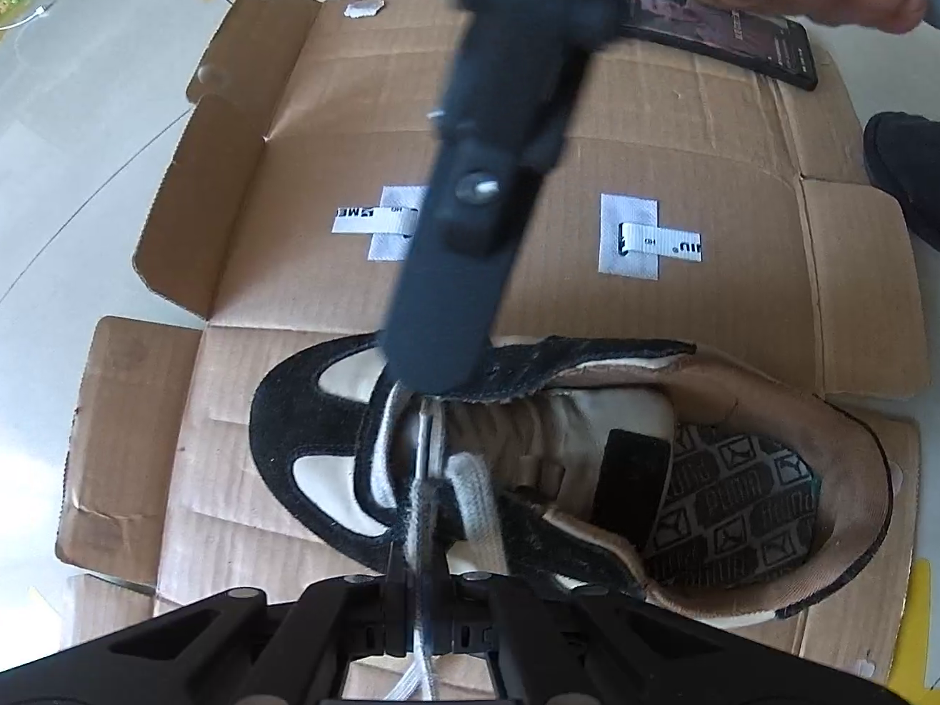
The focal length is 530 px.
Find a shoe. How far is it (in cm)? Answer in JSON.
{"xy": [659, 471], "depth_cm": 16.3}
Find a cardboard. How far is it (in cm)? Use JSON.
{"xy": [314, 103], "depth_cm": 28.9}
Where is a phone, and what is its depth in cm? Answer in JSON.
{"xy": [766, 45], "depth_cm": 21.7}
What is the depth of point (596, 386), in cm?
17.2
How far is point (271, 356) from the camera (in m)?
0.26
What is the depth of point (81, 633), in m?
0.25
